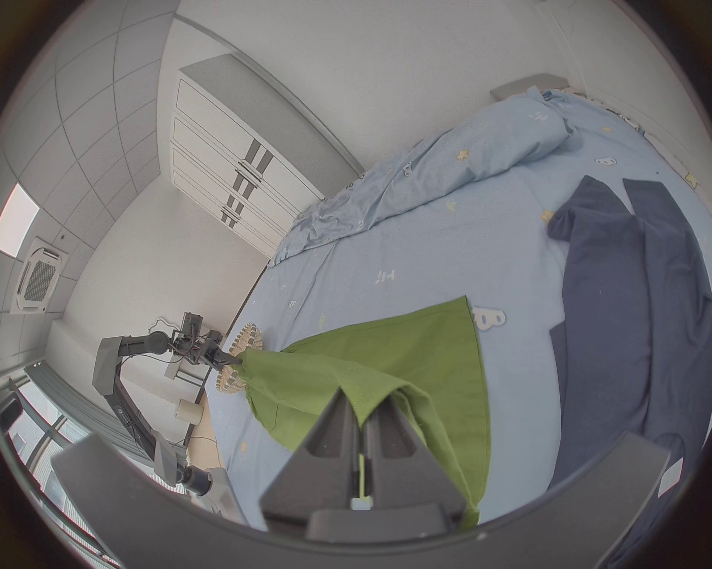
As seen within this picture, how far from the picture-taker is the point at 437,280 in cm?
31.6

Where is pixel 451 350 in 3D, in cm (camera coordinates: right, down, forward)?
(12.8, 8.7, 23.1)

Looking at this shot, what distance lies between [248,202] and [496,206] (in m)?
1.941

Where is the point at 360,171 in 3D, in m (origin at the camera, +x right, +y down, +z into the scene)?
(0.044, -0.988, 1.524)

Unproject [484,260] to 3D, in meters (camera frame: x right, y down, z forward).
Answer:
(0.207, -0.040, 0.270)

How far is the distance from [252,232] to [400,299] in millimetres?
2238

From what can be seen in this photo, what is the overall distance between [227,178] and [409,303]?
1892mm

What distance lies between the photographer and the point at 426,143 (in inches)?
20.10

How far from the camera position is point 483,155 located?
337 mm

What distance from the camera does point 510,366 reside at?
0.173 m

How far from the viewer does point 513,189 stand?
11.43 inches

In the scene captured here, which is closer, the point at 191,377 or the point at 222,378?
the point at 222,378

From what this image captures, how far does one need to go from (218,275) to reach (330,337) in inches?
125.53

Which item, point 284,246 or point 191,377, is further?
point 191,377

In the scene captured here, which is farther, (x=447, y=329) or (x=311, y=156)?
(x=311, y=156)

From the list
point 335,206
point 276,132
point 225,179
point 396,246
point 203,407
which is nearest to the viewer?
point 396,246

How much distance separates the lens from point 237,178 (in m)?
1.351

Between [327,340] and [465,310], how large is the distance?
0.288 metres

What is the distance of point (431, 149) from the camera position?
0.485 metres

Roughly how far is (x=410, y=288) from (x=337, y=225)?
0.475m

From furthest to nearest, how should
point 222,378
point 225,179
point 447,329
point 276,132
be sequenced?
point 225,179
point 276,132
point 222,378
point 447,329

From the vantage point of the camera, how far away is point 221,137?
3.315 ft

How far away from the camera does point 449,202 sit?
1.338ft
